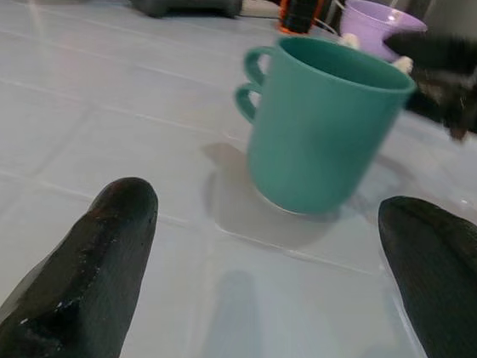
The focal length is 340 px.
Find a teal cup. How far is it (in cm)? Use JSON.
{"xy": [326, 111], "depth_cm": 17.8}
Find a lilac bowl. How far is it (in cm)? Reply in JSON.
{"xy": [371, 20], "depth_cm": 55.5}
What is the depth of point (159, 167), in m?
0.239
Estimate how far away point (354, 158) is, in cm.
19.8
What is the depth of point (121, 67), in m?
0.361
